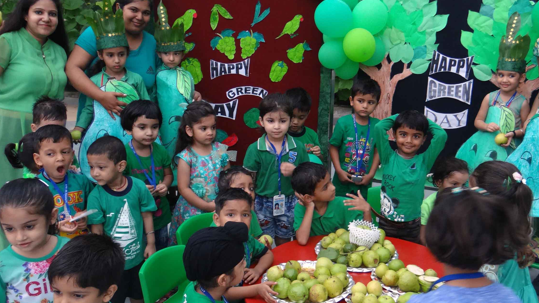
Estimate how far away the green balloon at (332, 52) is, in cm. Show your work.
Endpoints: (332, 40), (333, 69)
Actual size ≈ 25.2 cm
Apparent size = √((333 − 332)² + (69 − 40)²) = 29 px
Focal length ≈ 490 px
Distance from the camera = focal length × actual size / apparent size = 490 × 25.2 / 29 = 425.8 cm
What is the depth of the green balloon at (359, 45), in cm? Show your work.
Endpoints: (359, 27), (359, 62)
Actual size ≈ 29.2 cm
Apparent size = 62 − 27 = 35 px
Distance from the camera = focal length × actual size / apparent size = 490 × 29.2 / 35 = 408.8 cm
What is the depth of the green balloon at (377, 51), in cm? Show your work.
Endpoints: (380, 37), (367, 65)
Actual size ≈ 28.2 cm
Apparent size = √((380 − 367)² + (65 − 37)²) = 31 px
Distance from the camera = focal length × actual size / apparent size = 490 × 28.2 / 31 = 445.7 cm
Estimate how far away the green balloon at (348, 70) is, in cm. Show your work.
Endpoints: (339, 77), (357, 62)
Actual size ≈ 21.7 cm
Apparent size = √((357 − 339)² + (77 − 62)²) = 23 px
Distance from the camera = focal length × actual size / apparent size = 490 × 21.7 / 23 = 462.3 cm
